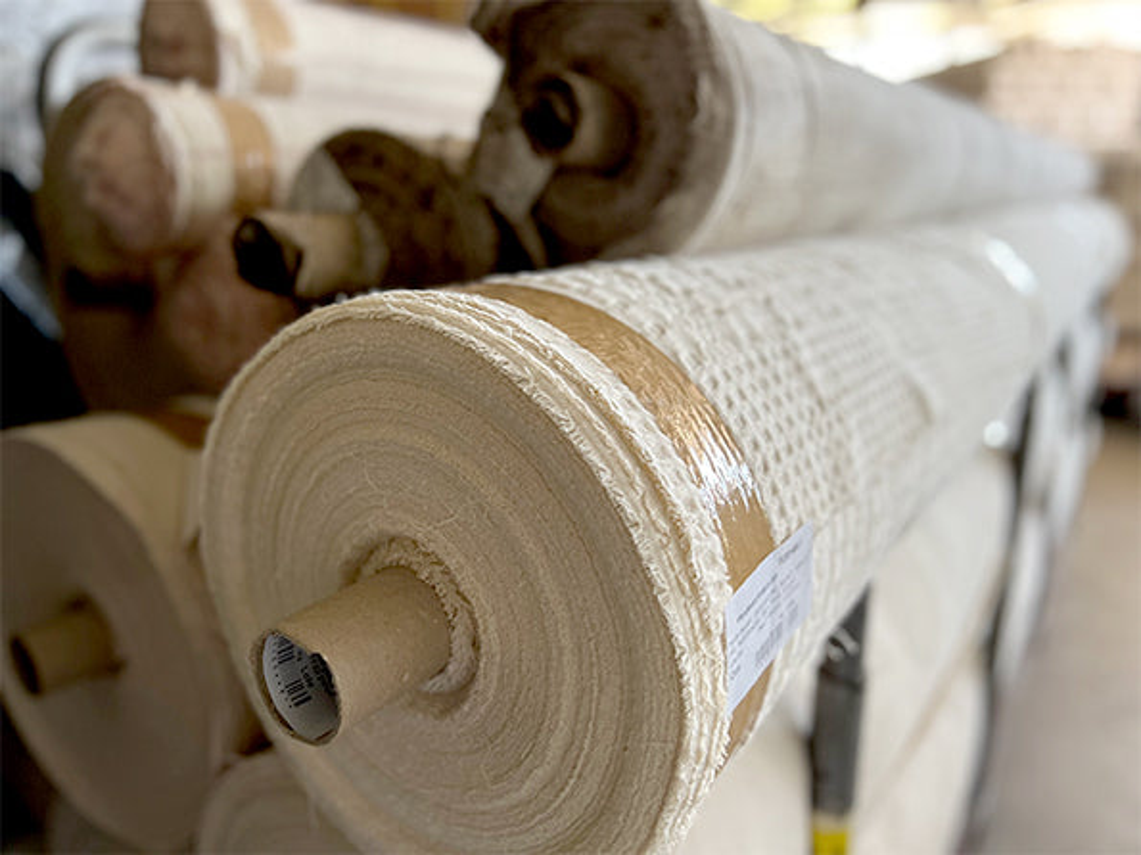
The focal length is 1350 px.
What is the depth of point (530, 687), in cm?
101.7
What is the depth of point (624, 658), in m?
0.950
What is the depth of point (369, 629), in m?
0.983
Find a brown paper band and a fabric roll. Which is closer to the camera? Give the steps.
Brown paper band: pixel (681, 430), depth ≈ 98.8 cm
Fabric roll: pixel (181, 165), depth ≈ 167.9 cm
Comparison: 98.8 < 167.9
Answer: brown paper band
